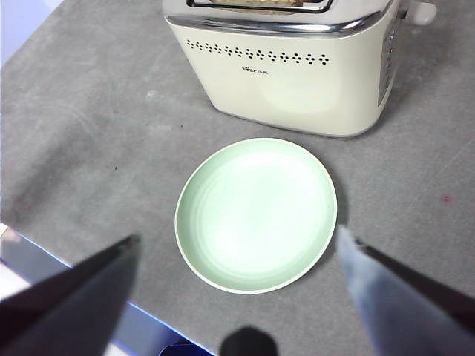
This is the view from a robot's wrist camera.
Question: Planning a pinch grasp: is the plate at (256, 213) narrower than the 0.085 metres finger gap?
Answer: No

